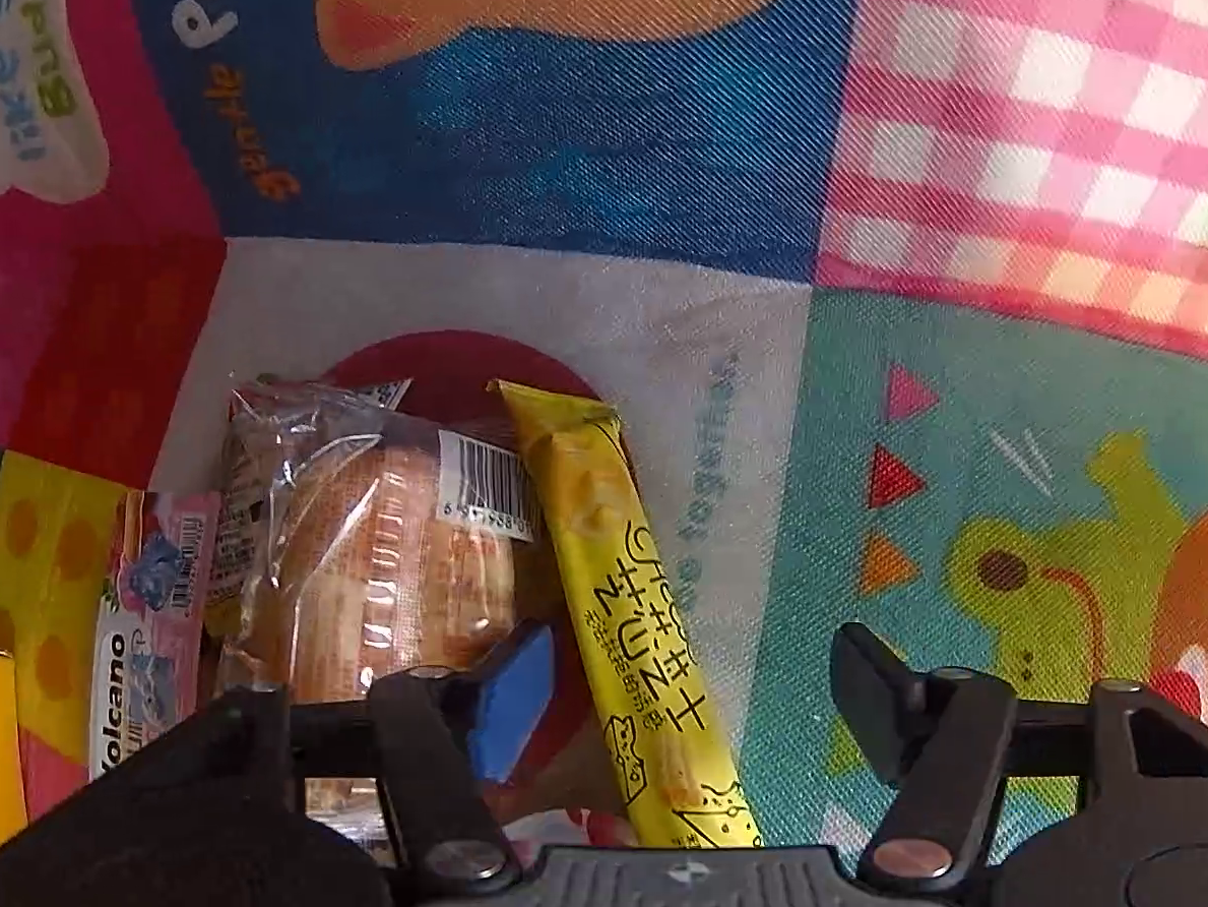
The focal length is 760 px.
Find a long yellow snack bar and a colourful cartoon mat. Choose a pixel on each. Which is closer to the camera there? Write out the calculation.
Long yellow snack bar: pixel (624, 576), depth ≈ 16.7 cm
Colourful cartoon mat: pixel (1137, 77), depth ≈ 13.1 cm
Compare the depths: 13.1 < 16.7
Closer: colourful cartoon mat
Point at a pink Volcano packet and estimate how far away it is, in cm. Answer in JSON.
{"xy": [151, 616], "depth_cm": 17.1}
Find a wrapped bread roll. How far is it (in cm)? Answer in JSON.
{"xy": [375, 565], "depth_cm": 14.2}
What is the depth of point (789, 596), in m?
0.187
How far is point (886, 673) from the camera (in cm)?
10.3
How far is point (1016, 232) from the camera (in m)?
0.176
